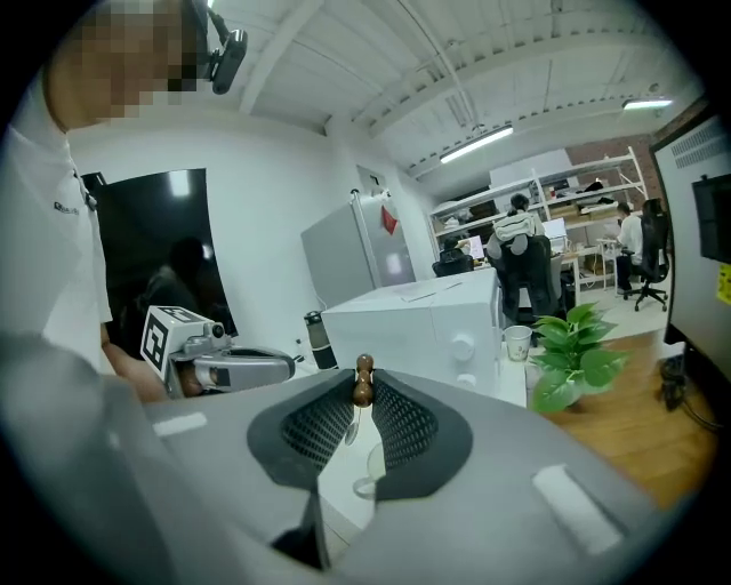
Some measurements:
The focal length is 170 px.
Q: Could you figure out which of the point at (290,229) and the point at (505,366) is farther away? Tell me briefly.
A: The point at (290,229) sits farther back.
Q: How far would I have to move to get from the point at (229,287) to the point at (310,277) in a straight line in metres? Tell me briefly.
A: approx 0.550 metres
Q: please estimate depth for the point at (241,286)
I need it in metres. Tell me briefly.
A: Roughly 0.900 metres from the viewpoint.
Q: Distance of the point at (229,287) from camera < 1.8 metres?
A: yes
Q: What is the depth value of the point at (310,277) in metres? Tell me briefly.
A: Estimated at 1.235 metres.
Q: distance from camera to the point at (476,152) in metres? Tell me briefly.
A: Around 2.512 metres.
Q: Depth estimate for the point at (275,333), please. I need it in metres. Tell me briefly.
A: Close to 1.013 metres.
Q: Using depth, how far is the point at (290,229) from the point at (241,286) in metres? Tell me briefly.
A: Just about 0.536 metres.
